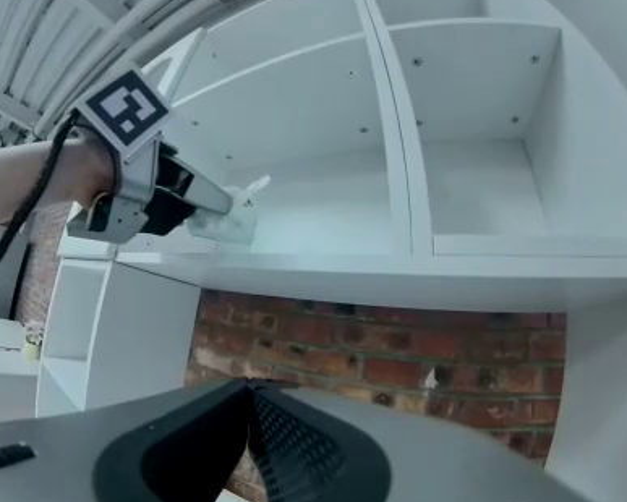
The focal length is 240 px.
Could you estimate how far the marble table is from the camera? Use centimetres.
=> no marble table in view
Give a pixel on the pack, and its distance along the optical axis in centimetres.
=> (235, 212), 27.3 cm
